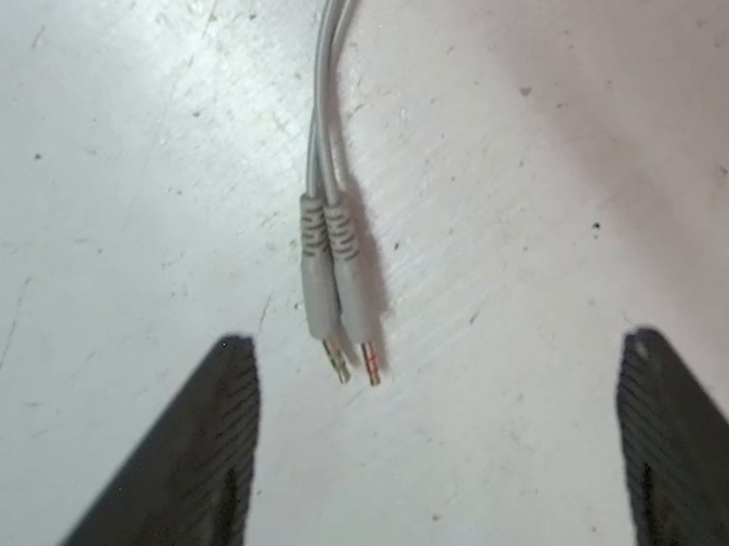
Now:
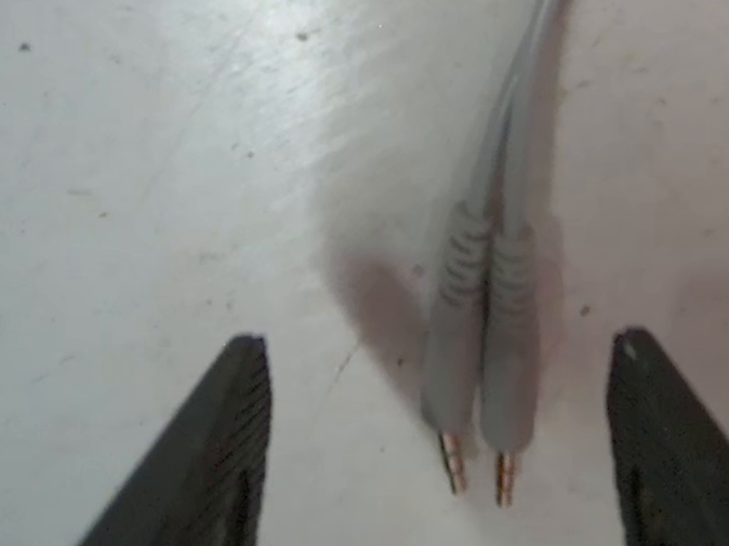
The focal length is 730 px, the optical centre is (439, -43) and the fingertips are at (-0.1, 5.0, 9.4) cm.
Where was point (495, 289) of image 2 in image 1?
[331, 239]
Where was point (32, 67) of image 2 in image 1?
[44, 167]
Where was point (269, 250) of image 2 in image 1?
[203, 251]
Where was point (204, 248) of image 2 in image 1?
[163, 259]
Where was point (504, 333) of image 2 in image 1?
[343, 266]
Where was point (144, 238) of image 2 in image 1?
[125, 261]
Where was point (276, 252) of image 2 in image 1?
[207, 251]
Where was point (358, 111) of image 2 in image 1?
[238, 152]
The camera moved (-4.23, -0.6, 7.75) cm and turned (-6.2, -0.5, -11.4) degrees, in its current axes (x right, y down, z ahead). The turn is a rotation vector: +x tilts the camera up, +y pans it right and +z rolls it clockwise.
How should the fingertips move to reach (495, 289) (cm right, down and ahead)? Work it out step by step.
In image 1: (331, 239)
Lens distortion: small
Without the rotation = (331, 239) rotated by (6.2, 0.5, 11.4) degrees = (297, 127)
Parallax in x = 297 - 495 = -198 px
Pixels from centre = 297 - 439 = -142 px
Depth = (focal length × move right - pixels from centre × move ahead) / parallax = (730 × (-4.23) - (-142) × 7.75) / (-198) = (-3087.9 - (-1100.5)) / (-198) = -1987.4 / (-198) = 10.0 cm
Right of the camera ≈ 0.8 cm
Down from the camera ≈ 4.3 cm
From the fingertips = (right, down, depth) - fingertips = (0.8, 4.3, 10.0) - (-0.1, 5.0, 9.4) = (0.9, -0.7, 0.6) cm
Would the fingertips close on that exact spot? maybe
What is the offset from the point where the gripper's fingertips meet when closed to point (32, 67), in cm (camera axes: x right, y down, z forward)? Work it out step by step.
In image 1: (44, 167)
Lens distortion: small, but non-square pixels can throw off triangulation
Depth ≈ 10.8 cm
Right of the camera = (x - centre x) × depth / focal length = (32 - 439) × 10.8 / 730 = -6.0 cm
Down from the camera = (y - centre y) × depth / focal length = (67 - (-43)) × 10.8 / 730 = 1.6 cm
From the fingertips = (right, down, depth) - fingertips = (-6.0, 1.6, 10.8) - (-0.1, 5.0, 9.4) = (-5.9, -3.4, 1.4) cm
Would the fingertips close on that exact spot? no
